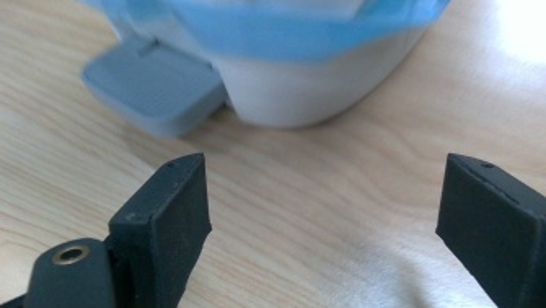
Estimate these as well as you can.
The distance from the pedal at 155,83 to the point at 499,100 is 158 mm.
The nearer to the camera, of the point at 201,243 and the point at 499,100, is the point at 201,243.
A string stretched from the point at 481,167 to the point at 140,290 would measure 83 mm.
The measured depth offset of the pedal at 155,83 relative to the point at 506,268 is 85 mm.
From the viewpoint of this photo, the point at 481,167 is 86 mm away.
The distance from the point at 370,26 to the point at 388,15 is 6 mm.
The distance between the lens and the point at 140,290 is 70 mm.
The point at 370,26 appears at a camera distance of 101 mm.
